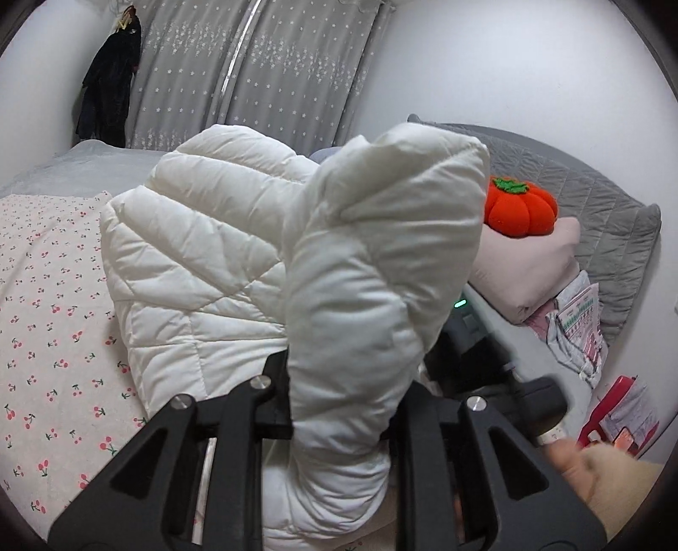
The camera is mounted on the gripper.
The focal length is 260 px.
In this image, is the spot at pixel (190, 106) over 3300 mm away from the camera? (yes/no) No.
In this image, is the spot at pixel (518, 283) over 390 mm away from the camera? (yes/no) Yes.
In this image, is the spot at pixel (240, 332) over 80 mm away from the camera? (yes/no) Yes.
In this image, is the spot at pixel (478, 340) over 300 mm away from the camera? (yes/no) No.
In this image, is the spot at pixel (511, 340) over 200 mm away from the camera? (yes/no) Yes.
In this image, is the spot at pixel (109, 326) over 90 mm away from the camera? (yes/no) Yes.
